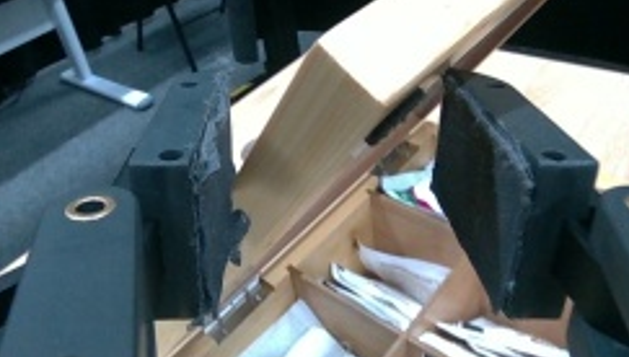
What is the Euclidean distance between the surface at [47, 47] and the surface at [612, 247] (cm)? Round it. Leave out the unit.
=> 246
What's the depth of the surface at [462, 99] in this frame (cm)? Round it. Leave out the unit.
=> 10
Compare the depth of the surface at [389, 190] and the surface at [612, 247]. Which is farther?
=> surface at [389, 190]
Give the depth of the surface at [97, 249] relative to the camera. Use cm. Round it. Leave out the unit.
=> 7
In three-dimensional space, how far apart are the surface at [97, 249] and the surface at [306, 16] (cm)? Round it. Leave out the unit.
=> 149
Is the surface at [306, 16] located more distant from the camera compared to the surface at [47, 47]? Reply YES or NO.
=> NO
So how far away from us is the surface at [327, 16] in this picture (cm)? Round it. Leave out the unit.
=> 144
Report the point-to-point distance between the surface at [462, 99] and the surface at [389, 190]. Use cm. Round it. Leave out the unit.
=> 23
